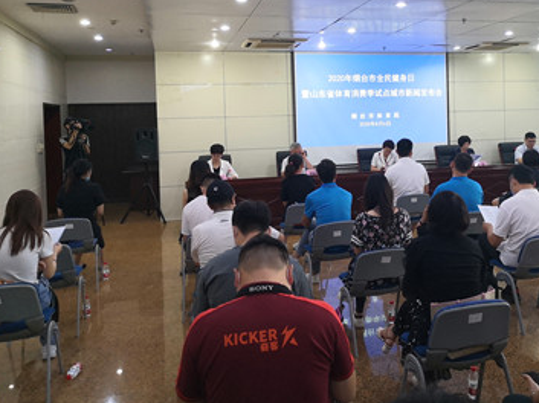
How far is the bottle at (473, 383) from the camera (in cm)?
337.0
